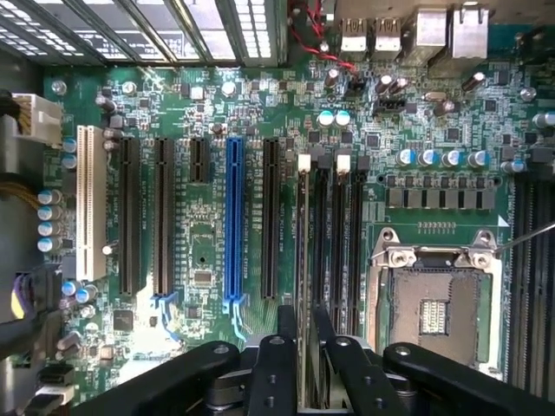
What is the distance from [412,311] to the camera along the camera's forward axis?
0.196 m

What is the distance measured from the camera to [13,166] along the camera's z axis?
0.612 feet

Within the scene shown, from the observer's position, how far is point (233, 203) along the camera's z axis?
0.194 m

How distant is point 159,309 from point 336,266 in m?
0.107

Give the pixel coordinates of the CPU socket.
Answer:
(433,302)

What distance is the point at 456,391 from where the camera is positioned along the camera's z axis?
8.2cm

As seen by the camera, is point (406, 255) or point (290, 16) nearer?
point (290, 16)

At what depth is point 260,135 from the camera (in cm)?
19.8

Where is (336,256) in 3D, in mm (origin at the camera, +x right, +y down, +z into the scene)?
(34, 25, 196)

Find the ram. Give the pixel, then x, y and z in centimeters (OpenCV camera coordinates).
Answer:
[302, 247], at (1.5, 2.0, 19.7)

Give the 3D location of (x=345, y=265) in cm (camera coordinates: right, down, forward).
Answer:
(4.0, 3.1, 19.7)

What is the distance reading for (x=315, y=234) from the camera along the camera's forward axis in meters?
0.196

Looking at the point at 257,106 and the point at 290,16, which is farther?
the point at 257,106

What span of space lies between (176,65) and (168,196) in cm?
7.6

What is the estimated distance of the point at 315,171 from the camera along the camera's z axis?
0.193 m

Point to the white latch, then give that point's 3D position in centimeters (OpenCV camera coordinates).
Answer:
[303, 161], at (1.4, -2.7, 18.0)

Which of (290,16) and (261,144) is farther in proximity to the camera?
(261,144)

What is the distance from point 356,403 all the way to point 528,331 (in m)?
0.180

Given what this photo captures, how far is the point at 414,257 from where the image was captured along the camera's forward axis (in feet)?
0.638

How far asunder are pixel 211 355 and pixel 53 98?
7.41 inches
